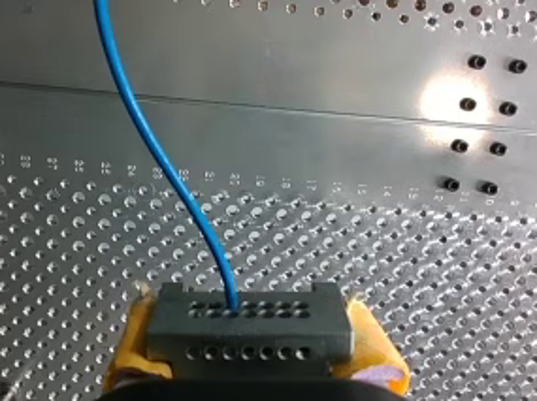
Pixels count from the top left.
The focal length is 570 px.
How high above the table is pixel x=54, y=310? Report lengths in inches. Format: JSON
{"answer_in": 0.0}
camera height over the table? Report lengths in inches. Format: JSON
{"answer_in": 17.0}
